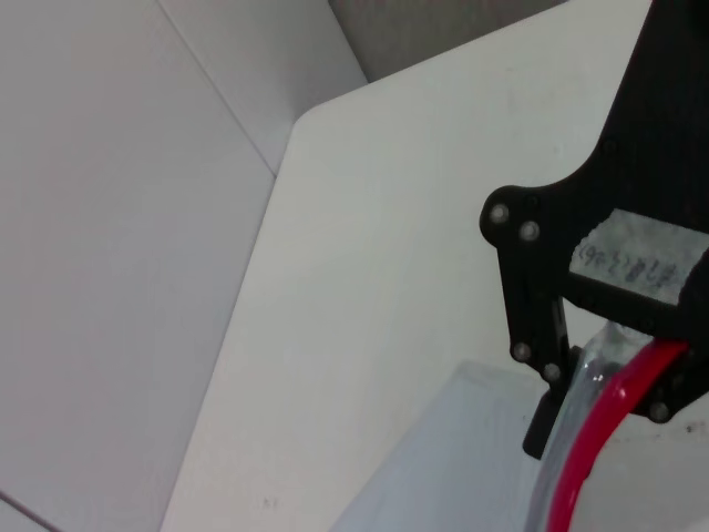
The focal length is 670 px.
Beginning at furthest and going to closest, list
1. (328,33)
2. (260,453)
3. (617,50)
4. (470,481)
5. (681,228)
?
(328,33)
(617,50)
(260,453)
(470,481)
(681,228)

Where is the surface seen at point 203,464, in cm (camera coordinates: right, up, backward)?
(-9.0, -12.4, -42.7)

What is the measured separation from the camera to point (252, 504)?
0.390 meters

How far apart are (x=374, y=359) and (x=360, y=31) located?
21.12 inches

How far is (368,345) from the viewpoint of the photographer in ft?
1.406

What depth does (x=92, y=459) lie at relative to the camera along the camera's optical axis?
14.76 inches

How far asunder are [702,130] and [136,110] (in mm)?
392

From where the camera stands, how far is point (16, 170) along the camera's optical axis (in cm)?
36.2

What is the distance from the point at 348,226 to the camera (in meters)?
0.527

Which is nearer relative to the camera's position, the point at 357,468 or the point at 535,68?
the point at 357,468

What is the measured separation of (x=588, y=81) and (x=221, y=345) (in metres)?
0.335

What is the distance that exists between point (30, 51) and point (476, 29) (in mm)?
548

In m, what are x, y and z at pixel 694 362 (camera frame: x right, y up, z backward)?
(0.080, -0.022, -0.157)

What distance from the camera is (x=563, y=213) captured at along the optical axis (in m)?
0.162

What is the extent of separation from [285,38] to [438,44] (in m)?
0.222

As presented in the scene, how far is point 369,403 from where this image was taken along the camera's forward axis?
1.297ft

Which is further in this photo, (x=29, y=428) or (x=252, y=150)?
(x=252, y=150)

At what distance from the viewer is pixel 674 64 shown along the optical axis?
140 millimetres

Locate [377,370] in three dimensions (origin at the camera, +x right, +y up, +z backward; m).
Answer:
(0.018, -0.062, -0.410)

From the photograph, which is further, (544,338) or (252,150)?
(252,150)

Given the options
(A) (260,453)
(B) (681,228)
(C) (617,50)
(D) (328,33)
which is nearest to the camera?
(B) (681,228)

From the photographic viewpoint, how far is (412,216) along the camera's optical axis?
0.497 m

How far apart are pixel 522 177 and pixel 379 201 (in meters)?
0.116
